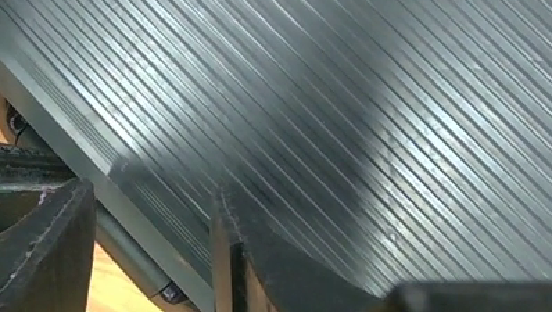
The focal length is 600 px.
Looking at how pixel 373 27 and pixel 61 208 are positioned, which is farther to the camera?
pixel 373 27

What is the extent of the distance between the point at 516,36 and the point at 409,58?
0.071 ft

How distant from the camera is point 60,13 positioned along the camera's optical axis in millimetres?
145

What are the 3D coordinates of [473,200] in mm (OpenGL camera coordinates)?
(43, -10, -143)

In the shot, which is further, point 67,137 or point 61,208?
point 67,137

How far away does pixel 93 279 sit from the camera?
0.885ft

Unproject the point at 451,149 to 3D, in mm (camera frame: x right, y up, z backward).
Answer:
(38, 2, -142)

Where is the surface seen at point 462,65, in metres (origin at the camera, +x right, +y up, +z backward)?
(0.040, 0.020, -0.138)

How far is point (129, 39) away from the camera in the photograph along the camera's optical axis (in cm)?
14.4

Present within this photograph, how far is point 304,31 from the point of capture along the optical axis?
0.140 m

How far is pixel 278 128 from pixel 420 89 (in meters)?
0.033

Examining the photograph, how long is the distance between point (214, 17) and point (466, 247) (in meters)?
0.079

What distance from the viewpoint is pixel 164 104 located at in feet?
0.479

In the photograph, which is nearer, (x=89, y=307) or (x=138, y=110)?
(x=138, y=110)

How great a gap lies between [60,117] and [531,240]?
0.381 ft

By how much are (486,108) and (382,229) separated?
35 mm

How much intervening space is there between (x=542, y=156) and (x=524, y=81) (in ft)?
0.055

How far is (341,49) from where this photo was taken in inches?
5.50

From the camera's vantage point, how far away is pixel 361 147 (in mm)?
144

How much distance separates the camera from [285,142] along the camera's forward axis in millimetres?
145

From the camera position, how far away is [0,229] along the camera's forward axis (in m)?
0.177

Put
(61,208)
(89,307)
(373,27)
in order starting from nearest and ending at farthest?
1. (61,208)
2. (373,27)
3. (89,307)

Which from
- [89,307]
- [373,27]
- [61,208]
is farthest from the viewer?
[89,307]
